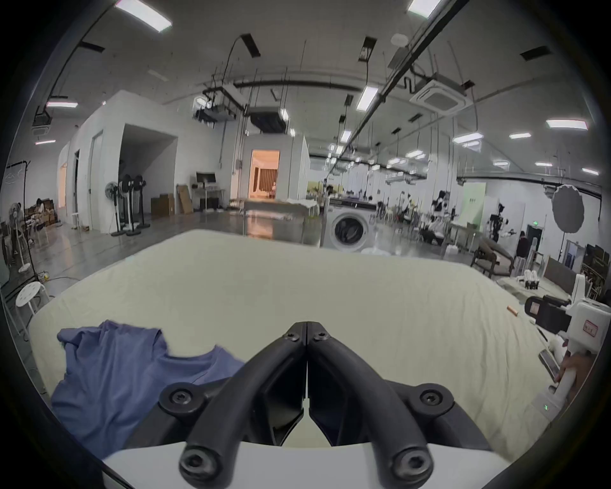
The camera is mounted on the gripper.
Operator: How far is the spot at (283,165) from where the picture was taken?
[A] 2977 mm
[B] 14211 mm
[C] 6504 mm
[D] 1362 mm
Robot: [C] 6504 mm
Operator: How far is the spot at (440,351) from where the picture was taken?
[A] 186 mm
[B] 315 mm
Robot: [B] 315 mm
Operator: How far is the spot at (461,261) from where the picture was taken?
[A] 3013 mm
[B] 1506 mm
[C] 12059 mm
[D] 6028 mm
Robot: [A] 3013 mm
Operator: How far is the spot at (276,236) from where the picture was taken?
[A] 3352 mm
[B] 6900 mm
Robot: [A] 3352 mm
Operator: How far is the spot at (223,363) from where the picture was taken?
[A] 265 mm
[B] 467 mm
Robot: [A] 265 mm
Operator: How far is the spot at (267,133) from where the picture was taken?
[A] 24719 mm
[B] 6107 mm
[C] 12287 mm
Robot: [B] 6107 mm
